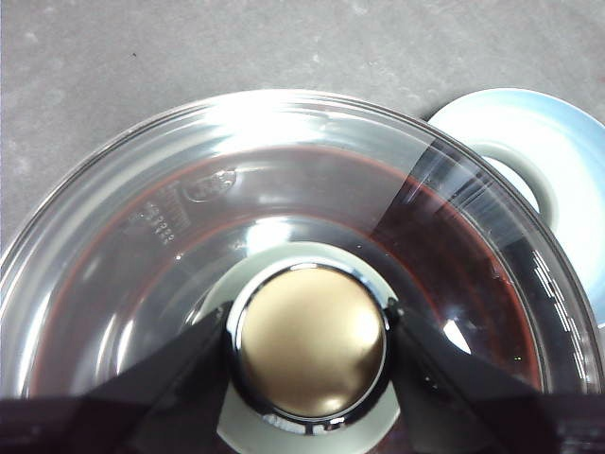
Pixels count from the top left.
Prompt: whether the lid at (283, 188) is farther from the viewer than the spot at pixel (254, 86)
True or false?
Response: false

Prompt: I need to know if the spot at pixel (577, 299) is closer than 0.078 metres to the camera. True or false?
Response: false

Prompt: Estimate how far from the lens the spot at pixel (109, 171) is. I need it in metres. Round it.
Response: ~0.18 metres

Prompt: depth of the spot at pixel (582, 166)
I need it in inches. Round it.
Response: ~14 inches

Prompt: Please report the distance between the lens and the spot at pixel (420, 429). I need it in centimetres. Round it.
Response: ~10 centimetres

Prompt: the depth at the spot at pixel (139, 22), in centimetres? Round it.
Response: ~38 centimetres

